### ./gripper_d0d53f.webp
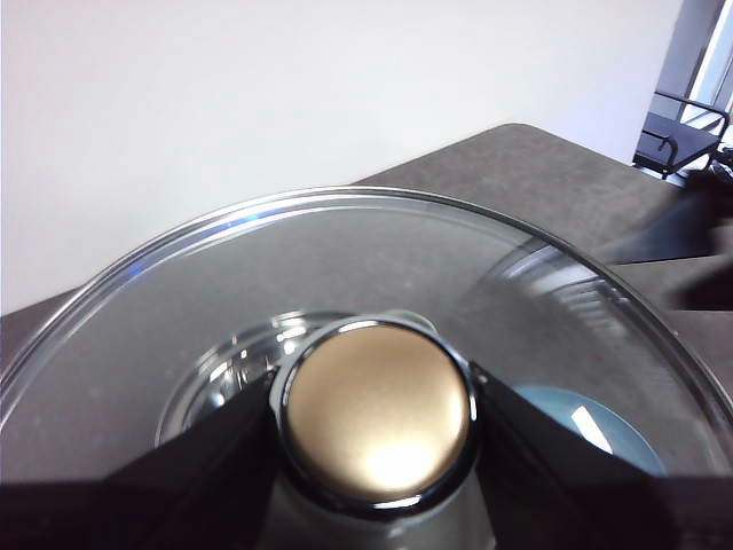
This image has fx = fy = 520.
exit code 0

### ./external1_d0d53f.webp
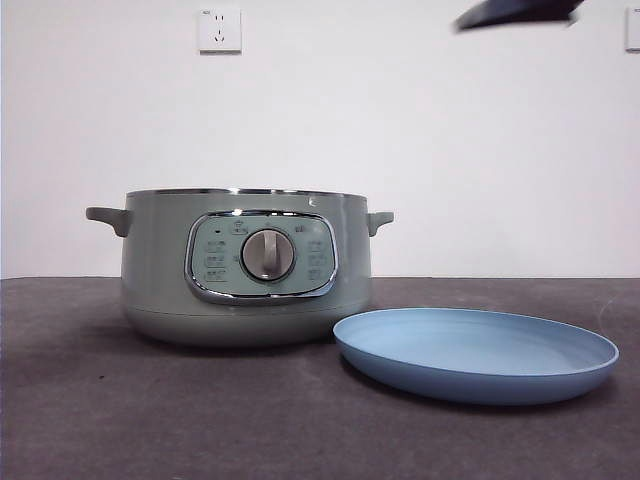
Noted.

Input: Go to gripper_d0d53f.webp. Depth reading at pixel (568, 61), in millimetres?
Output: approx. 1199 millimetres
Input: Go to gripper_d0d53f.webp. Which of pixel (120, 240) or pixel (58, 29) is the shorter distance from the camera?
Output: pixel (58, 29)
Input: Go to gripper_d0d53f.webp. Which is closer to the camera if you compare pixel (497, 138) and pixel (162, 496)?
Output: pixel (162, 496)
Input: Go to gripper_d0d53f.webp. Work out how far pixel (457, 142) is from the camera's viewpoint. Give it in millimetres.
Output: approx. 1088 millimetres
